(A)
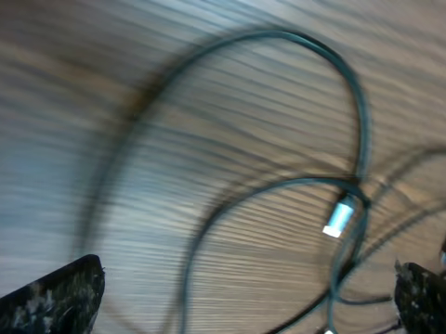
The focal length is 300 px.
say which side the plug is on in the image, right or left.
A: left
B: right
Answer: B: right
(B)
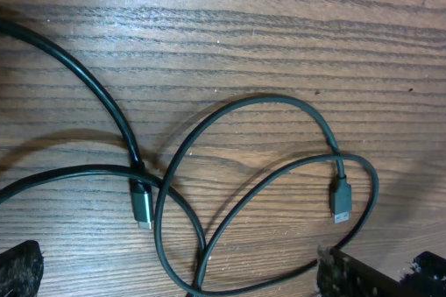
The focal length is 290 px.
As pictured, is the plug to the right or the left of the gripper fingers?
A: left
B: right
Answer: B: right
